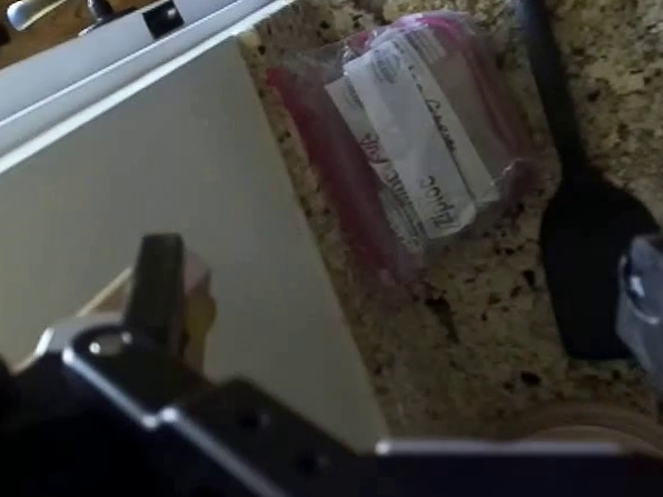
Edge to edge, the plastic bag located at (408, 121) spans 15.8 cm.
